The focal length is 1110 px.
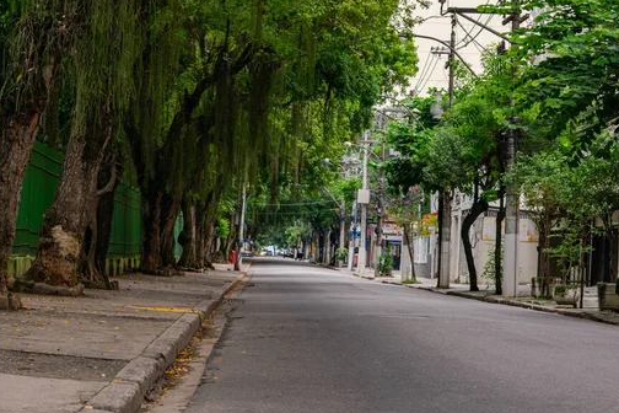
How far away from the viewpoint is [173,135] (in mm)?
27793

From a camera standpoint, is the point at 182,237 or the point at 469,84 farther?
the point at 182,237

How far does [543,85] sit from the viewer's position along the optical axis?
20.8 meters

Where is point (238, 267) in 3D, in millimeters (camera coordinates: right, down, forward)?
(-3997, 3441, 62821)

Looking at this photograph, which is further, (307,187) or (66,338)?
(307,187)

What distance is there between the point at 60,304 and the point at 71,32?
4757mm

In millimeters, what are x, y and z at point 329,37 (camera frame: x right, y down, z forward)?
(473, -3944, 25937)

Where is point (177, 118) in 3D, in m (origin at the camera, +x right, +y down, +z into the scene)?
(-3.30, -2.19, 27.75)

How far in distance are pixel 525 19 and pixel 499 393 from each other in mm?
24358

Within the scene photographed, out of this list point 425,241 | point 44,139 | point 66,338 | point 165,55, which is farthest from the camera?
point 425,241

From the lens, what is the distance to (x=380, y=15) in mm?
26058

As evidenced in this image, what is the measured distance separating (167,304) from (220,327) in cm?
298

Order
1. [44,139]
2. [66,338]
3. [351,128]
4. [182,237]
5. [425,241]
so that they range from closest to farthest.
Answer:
[66,338], [44,139], [351,128], [182,237], [425,241]

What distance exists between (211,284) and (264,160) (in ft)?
22.1

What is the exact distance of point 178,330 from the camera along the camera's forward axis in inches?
522

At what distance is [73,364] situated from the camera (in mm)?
9380

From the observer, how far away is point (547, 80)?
2000 centimetres

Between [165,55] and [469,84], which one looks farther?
[469,84]

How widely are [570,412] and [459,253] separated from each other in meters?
48.8

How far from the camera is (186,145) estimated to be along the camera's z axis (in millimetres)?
27399

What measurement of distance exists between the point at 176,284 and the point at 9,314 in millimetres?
15561

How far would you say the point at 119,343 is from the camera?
1136cm

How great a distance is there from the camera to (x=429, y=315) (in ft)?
64.1
